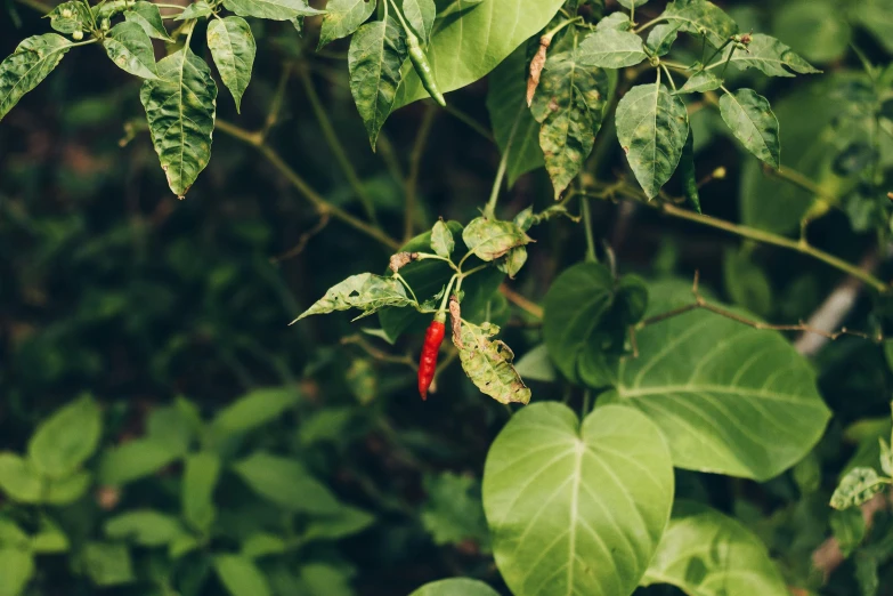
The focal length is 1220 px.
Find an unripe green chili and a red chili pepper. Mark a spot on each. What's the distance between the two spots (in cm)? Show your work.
Unripe green chili: at (423, 67), depth ≈ 45.9 cm
Red chili pepper: at (430, 353), depth ≈ 46.3 cm
Gap in the image plane ≈ 10.8 cm
Depth gap = 46.3 − 45.9 = 0.4 cm
Straight-line distance = √(gap in the image plane² + depth gap²) = √(10.8² + 0.4²) = 10.8 cm
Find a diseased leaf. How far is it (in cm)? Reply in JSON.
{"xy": [181, 117], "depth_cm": 44.3}
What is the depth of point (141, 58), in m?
0.438
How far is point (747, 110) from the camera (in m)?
0.458
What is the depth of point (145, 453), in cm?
69.1
